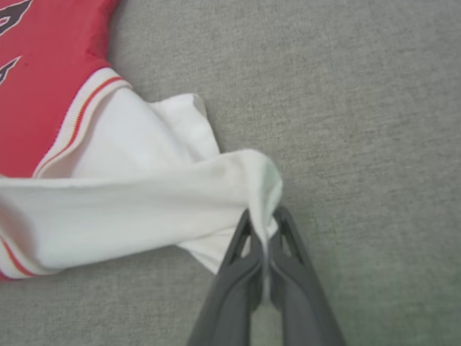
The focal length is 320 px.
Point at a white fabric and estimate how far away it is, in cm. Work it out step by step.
Position in the image: (144, 161)
Edges: (125, 255), (127, 88)
Size in pixels = √((127 − 125)² + (255 − 88)²) = 167 px
True size ≈ 7.6 cm
Distance = focal length × true size ÷ size in pixels = 320 × 7.6 ÷ 167 = 14.6 cm
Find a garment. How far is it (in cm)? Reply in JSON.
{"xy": [31, 160], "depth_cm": 15.5}
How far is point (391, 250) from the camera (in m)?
0.119
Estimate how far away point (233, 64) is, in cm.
16.4
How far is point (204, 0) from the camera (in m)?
0.191
